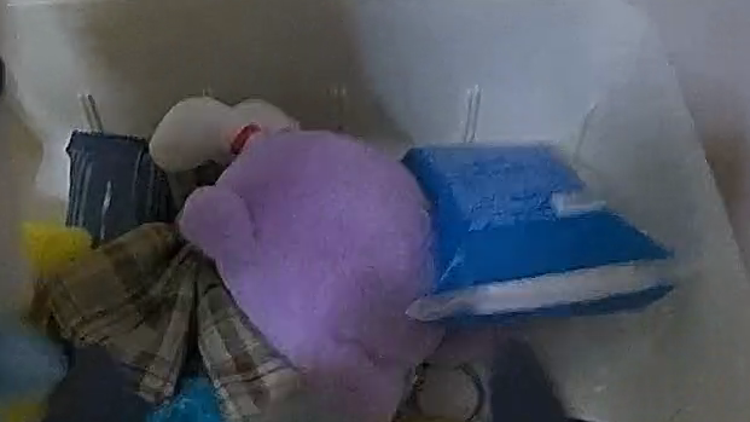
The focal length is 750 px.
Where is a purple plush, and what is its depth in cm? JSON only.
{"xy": [315, 230], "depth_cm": 21.9}
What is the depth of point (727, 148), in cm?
35.0
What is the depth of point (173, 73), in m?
0.317
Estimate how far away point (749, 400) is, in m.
0.185
